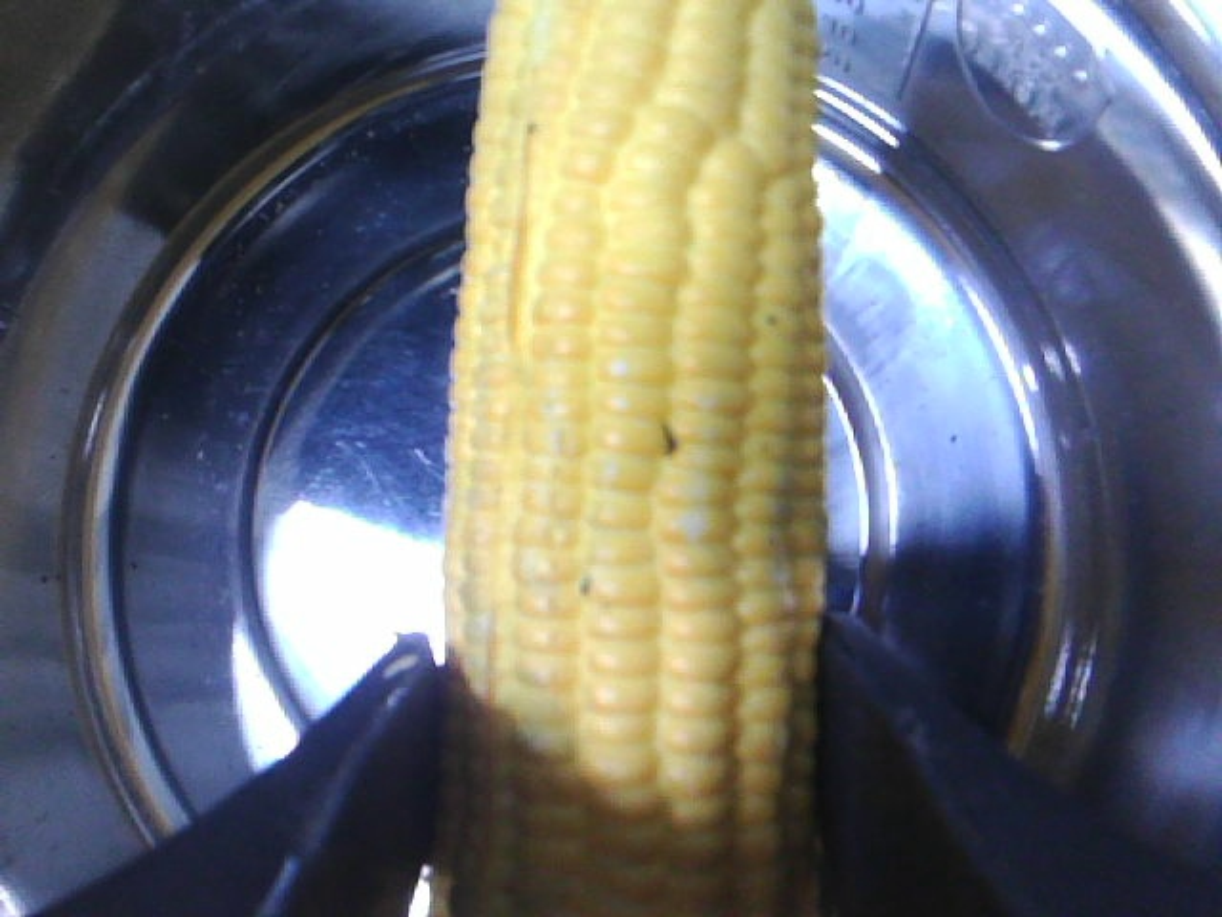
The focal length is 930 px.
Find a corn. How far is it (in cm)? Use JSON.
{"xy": [634, 501], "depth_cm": 9.0}
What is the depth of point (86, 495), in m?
0.173
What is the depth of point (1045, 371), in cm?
15.7
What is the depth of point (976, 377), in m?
0.165
